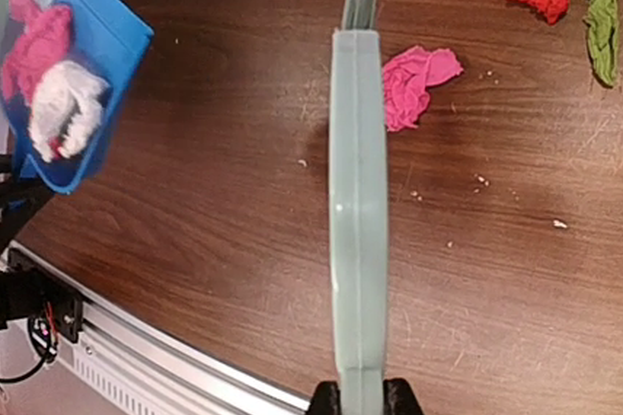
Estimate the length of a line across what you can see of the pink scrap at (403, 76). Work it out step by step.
Actual size ≈ 4.0 cm
Edges: (387, 63), (430, 99)
Size in pixels = √((430 − 387)² + (99 − 63)²) = 56 px
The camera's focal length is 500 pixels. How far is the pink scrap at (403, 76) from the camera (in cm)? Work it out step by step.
Depth = focal length × actual size ÷ size in pixels = 500 × 4.0 ÷ 56 = 35.7 cm
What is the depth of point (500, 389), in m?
0.307
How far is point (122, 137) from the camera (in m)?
0.489
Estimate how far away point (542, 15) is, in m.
0.315
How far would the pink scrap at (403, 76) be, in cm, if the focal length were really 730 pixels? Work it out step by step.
Depth = focal length × actual size ÷ size in pixels = 730 × 4.0 ÷ 56 = 52.1 cm
